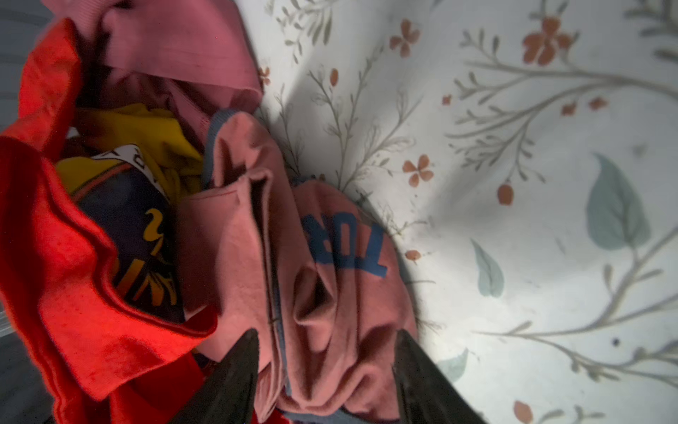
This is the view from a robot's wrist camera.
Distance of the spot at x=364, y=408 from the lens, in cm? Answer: It's roughly 13.1 cm from the lens.
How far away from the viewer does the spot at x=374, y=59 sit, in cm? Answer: It's about 11.4 cm away.
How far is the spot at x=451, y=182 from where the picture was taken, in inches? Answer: About 4.2 in.
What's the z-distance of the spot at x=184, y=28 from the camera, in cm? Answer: Depth: 15.2 cm.
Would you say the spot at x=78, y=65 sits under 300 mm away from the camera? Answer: yes
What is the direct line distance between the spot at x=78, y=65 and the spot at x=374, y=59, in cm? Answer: 17.6 cm or so.
